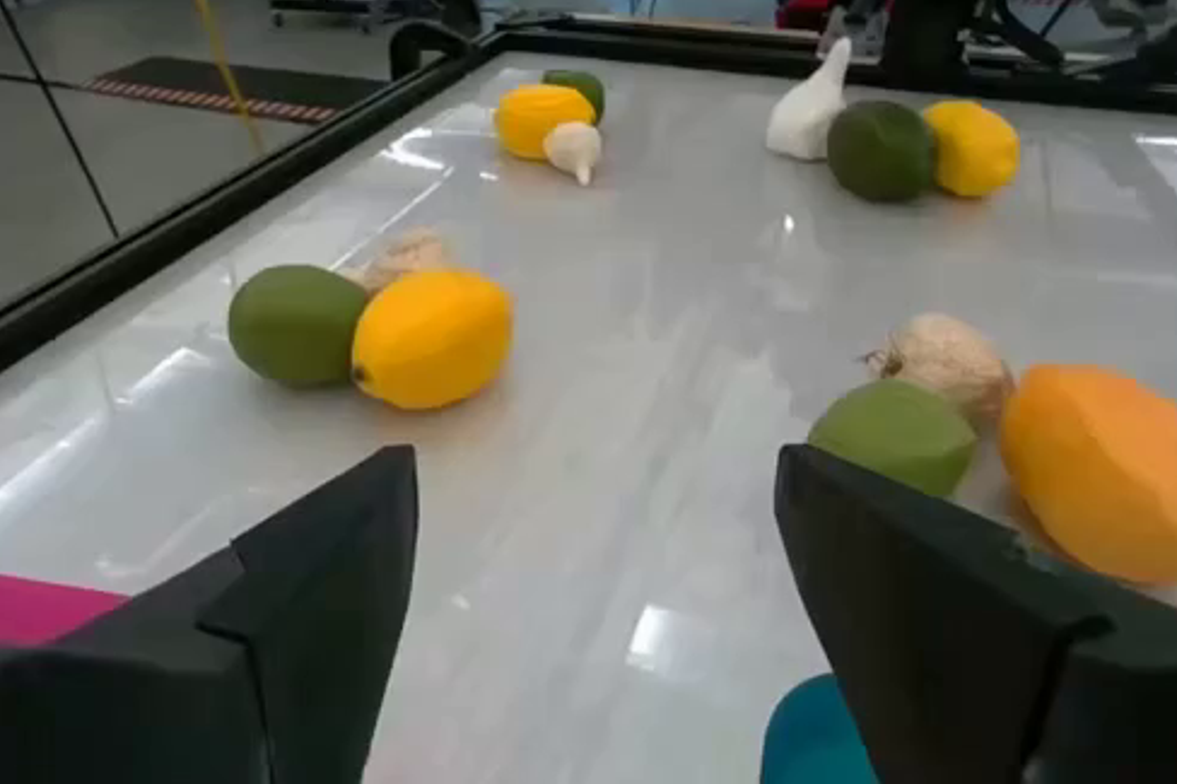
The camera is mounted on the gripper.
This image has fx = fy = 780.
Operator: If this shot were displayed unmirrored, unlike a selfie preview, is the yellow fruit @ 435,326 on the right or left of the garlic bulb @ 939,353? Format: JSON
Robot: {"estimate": "left"}
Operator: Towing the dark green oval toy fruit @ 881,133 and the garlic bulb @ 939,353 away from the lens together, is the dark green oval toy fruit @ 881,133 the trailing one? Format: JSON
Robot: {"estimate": "no"}
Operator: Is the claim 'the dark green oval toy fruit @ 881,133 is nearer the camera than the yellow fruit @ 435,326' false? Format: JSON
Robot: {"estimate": "yes"}
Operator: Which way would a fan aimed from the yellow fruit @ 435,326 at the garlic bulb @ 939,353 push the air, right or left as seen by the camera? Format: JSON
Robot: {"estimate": "right"}
